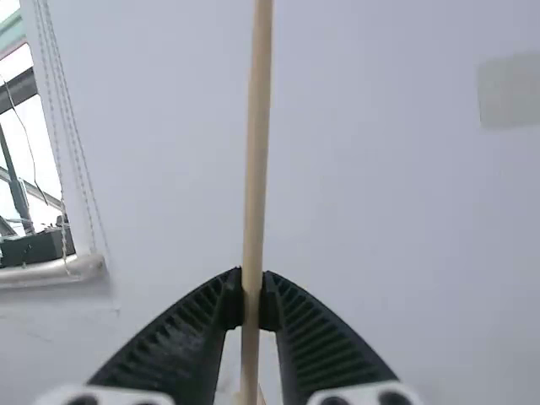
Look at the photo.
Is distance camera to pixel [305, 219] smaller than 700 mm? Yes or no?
Yes
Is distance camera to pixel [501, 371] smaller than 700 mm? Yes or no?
Yes
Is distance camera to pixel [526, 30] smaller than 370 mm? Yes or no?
Yes
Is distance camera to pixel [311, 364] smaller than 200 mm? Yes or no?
Yes
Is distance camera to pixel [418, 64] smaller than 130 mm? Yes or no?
No
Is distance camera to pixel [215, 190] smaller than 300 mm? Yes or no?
No
